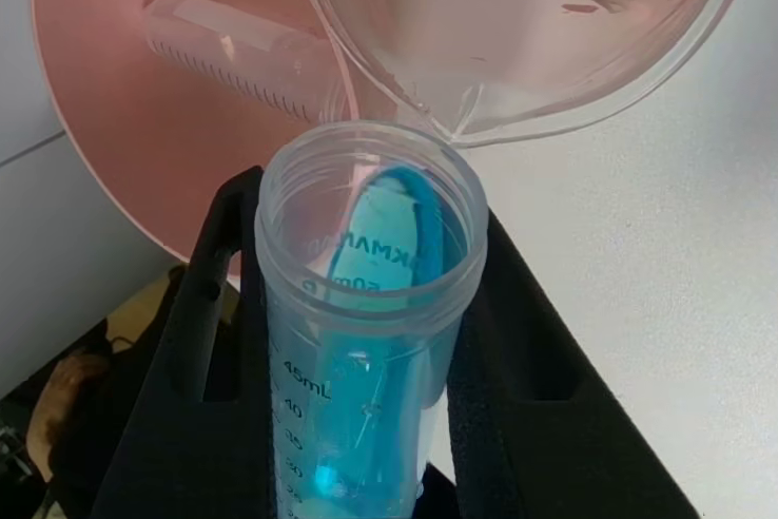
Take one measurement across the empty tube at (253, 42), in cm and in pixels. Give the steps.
True size ≈ 2.7 cm
Opposite edges: (234, 87), (264, 18)
Size in the image = sqrt((264 - 234)^2 + (87 - 18)^2) = 75 px
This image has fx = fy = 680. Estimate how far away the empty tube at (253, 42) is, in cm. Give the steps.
Distance from the camera = focal length * true size / size in the image = 680 * 2.7 / 75 = 24.5 cm
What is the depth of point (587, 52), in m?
0.222
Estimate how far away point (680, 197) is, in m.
0.227
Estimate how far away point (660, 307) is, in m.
0.252
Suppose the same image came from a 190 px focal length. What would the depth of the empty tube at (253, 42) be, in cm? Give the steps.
Distance from the camera = focal length * true size / size in the image = 190 * 2.7 / 75 = 6.8 cm
